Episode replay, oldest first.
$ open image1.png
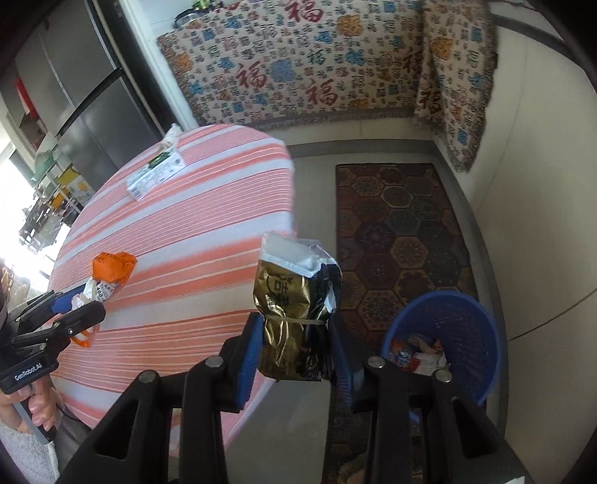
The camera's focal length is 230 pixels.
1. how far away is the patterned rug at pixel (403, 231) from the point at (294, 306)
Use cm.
approximately 73.9 centimeters
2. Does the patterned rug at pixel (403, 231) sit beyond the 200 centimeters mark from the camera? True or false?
false
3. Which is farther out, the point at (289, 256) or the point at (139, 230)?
the point at (139, 230)
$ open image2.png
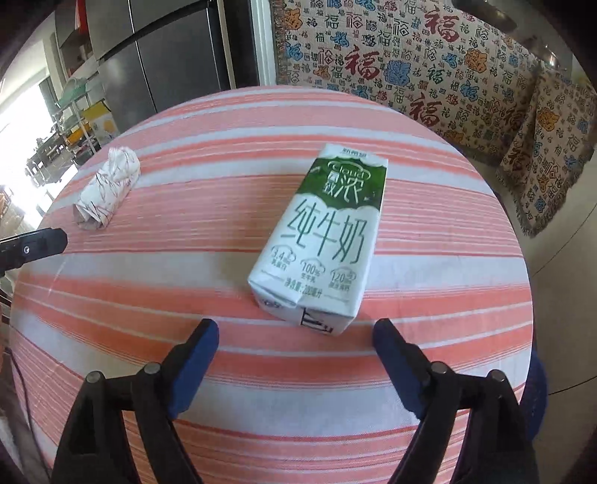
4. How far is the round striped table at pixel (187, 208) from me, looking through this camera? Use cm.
approximately 17.9 centimeters
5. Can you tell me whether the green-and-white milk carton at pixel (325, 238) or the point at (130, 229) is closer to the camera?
the green-and-white milk carton at pixel (325, 238)
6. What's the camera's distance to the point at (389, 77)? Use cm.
approximately 53.3 centimeters
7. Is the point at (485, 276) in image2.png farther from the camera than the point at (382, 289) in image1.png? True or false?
false
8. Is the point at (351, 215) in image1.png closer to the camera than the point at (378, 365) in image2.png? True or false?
false
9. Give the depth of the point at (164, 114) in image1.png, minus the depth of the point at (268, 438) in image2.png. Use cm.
58.9 centimeters
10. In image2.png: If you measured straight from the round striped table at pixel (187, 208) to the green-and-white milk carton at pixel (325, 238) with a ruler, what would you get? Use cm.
approximately 13.1 centimeters
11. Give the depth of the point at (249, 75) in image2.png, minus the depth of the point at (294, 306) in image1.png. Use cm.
49.2 centimeters
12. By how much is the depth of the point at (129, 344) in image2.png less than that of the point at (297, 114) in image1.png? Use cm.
67.2 centimeters
